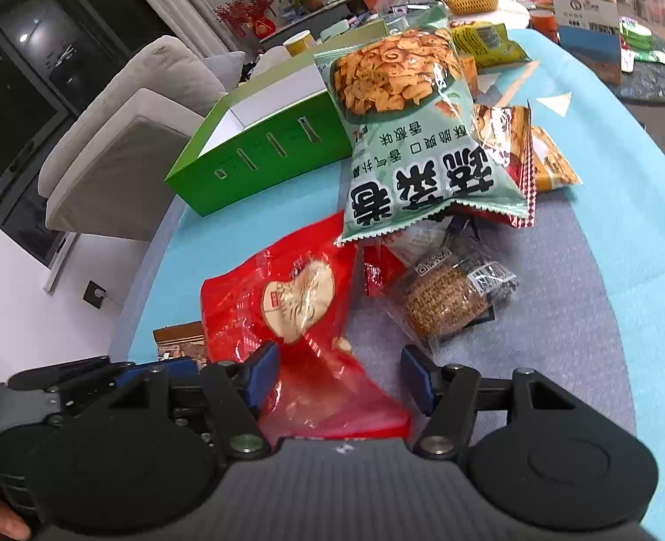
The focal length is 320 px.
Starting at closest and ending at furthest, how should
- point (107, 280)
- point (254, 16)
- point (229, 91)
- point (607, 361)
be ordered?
point (607, 361), point (229, 91), point (107, 280), point (254, 16)

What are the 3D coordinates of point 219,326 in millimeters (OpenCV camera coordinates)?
(-64, 31, 175)

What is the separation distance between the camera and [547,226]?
160 mm

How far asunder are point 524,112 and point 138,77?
0.640m

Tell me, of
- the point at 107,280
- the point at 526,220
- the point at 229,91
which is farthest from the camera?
the point at 107,280

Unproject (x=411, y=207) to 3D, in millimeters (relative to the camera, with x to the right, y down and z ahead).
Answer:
(36, -29, 143)

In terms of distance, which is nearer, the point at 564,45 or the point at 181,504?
the point at 181,504

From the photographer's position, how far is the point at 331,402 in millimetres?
129

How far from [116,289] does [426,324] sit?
1325 mm

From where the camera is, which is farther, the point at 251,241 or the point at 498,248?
the point at 251,241

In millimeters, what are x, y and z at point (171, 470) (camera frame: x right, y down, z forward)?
(-28, 35, 43)

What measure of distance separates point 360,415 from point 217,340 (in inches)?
3.47

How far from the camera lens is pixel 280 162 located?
11.81 inches

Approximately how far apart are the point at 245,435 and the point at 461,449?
0.143 feet

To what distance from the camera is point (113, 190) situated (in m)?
0.600

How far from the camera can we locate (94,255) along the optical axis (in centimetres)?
102.9

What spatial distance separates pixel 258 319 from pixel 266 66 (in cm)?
93.0

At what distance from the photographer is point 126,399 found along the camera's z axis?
0.068 m

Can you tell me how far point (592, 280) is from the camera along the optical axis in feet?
0.427

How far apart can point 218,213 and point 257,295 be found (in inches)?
8.65

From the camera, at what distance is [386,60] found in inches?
5.38

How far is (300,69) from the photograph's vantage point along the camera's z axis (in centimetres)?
39.4

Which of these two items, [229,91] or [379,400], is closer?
[379,400]
